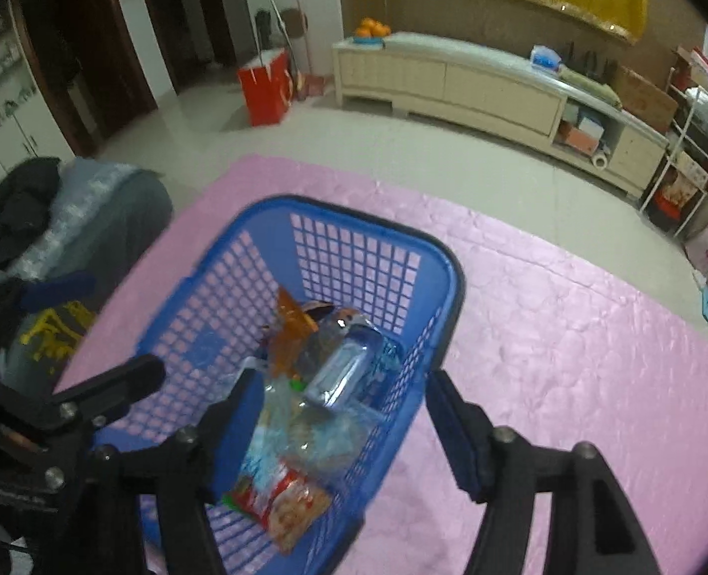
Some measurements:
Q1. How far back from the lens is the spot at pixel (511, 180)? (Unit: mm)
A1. 1075 mm

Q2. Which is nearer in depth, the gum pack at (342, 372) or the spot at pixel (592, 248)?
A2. The gum pack at (342, 372)

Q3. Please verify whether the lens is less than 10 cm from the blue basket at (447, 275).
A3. No

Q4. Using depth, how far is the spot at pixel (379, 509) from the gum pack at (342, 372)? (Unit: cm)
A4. 12.8 cm

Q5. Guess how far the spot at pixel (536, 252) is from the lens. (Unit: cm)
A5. 34.3 cm

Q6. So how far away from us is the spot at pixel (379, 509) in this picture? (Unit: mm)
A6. 207 mm

